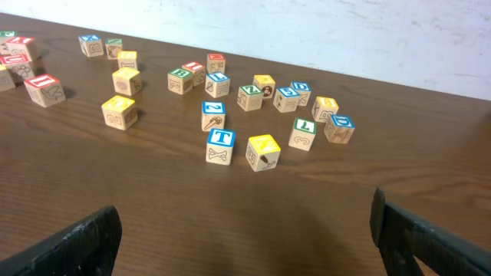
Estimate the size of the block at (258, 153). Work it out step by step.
Actual size ≈ 4.1 cm
Opposite edges: (246, 155), (280, 150)
Size in pixels = √((280 − 246)² + (155 − 150)²) = 34 px
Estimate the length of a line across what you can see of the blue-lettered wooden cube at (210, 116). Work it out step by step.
Actual size ≈ 3.0 cm
Opposite edges: (202, 116), (225, 116)
Size in pixels = 225 − 202 = 23 px
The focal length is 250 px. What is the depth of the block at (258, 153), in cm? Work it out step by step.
Depth = focal length × actual size ÷ size in pixels = 250 × 4.1 ÷ 34 = 30.1 cm
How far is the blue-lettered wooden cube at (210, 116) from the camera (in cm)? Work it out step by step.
Depth = focal length × actual size ÷ size in pixels = 250 × 3.0 ÷ 23 = 32.6 cm
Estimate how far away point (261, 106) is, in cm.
41.0
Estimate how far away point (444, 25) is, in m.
0.48
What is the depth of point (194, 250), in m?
0.21
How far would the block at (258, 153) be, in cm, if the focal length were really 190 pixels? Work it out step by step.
Depth = focal length × actual size ÷ size in pixels = 190 × 4.1 ÷ 34 = 22.9 cm
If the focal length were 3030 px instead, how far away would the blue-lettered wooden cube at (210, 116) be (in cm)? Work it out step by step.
Depth = focal length × actual size ÷ size in pixels = 3030 × 3.0 ÷ 23 = 395.2 cm
